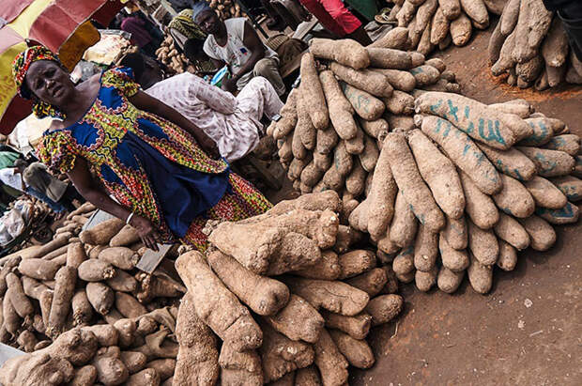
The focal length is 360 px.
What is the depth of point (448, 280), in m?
2.354
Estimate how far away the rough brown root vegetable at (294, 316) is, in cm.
219.3
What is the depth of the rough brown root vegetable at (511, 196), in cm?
211.9
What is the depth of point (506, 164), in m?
2.172
